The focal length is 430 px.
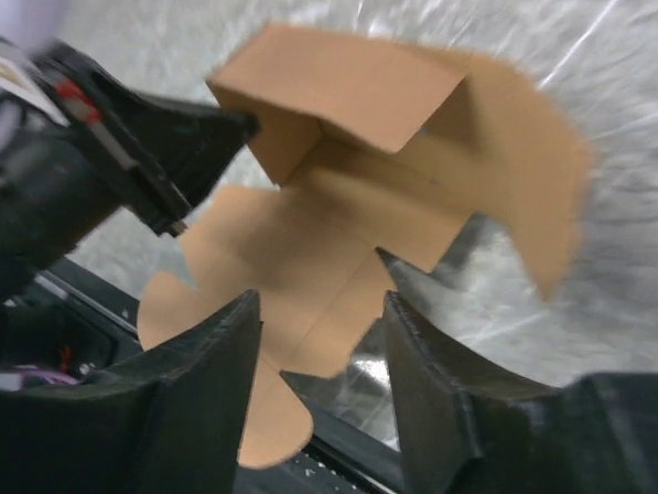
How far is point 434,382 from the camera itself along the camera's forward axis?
0.242 ft

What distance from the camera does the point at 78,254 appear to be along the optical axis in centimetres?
49.9

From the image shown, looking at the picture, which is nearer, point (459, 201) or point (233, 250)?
point (459, 201)

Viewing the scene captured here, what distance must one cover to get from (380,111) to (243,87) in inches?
3.60

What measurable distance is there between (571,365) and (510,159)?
12.4 cm

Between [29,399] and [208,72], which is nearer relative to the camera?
[29,399]

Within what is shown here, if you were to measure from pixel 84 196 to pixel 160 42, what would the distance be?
0.346 meters

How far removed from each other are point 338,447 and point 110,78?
0.870ft

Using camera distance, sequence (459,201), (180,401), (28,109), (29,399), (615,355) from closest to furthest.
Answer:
(29,399)
(180,401)
(28,109)
(615,355)
(459,201)

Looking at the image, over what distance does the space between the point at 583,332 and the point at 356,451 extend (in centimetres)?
16.5

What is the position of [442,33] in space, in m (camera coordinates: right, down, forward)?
(0.083, -0.157, 0.316)

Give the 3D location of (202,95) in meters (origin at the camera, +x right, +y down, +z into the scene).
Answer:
(-0.127, -0.152, 0.436)

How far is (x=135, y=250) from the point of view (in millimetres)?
449

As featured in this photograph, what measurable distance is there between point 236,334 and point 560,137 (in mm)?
141

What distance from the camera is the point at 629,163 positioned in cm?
24.3

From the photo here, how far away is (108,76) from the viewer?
0.206 m

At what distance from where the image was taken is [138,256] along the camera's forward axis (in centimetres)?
44.4

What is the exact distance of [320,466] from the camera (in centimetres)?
30.6

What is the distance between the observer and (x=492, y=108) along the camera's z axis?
0.197 meters

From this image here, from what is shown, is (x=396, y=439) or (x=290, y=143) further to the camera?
(x=290, y=143)

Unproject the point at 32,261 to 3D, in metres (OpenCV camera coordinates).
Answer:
(-0.148, 0.007, 0.216)

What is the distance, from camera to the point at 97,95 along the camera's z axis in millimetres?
199

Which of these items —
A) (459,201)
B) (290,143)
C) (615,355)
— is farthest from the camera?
(290,143)
